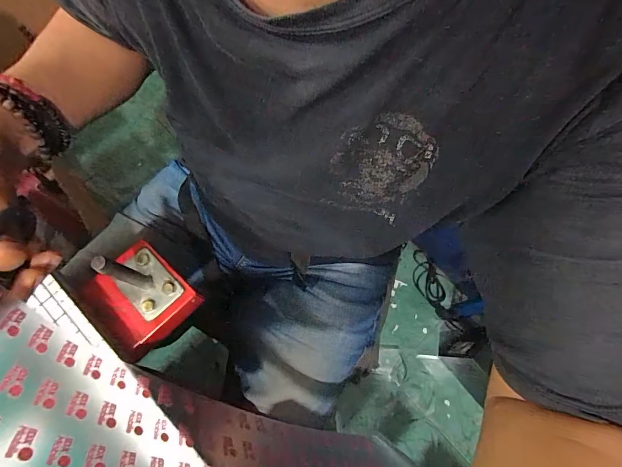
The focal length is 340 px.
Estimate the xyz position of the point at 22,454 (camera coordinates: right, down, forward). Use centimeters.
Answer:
(-15.3, 11.7, 18.2)

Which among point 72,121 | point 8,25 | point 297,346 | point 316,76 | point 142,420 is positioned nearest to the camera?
point 316,76

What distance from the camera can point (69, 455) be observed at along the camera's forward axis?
19.7 cm

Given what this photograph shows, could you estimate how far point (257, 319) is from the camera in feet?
1.60

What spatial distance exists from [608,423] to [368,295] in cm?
32.5

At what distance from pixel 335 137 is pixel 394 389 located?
1.06 m

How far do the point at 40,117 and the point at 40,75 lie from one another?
1.74 inches

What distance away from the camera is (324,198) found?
305 mm

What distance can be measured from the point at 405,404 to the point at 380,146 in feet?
3.45

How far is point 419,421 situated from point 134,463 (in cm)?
106.6

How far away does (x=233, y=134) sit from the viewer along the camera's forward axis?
0.980 ft

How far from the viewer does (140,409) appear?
25.1 centimetres

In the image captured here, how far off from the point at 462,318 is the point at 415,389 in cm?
28.2

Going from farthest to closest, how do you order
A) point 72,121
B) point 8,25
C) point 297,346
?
point 8,25
point 297,346
point 72,121

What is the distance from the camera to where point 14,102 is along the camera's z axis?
27.0cm

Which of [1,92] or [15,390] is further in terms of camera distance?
[1,92]

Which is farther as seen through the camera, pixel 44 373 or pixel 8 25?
pixel 8 25

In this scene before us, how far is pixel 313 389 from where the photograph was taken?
0.48 meters

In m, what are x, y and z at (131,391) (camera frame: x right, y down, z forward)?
(-0.134, 0.117, 0.255)

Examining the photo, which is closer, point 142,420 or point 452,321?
point 142,420

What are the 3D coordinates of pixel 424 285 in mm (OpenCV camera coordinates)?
(397, 184, 1202)

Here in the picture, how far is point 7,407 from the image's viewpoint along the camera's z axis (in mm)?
189

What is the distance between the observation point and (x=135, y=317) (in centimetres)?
30.7
